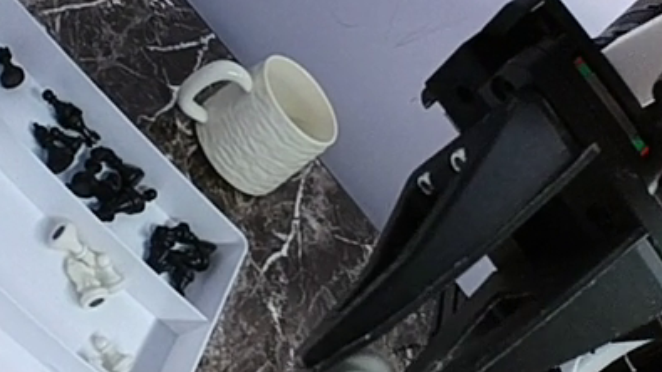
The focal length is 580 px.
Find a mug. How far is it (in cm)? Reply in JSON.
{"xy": [267, 123], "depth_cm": 45.6}
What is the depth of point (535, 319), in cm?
11.6
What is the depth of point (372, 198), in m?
0.725
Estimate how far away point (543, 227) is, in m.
0.136
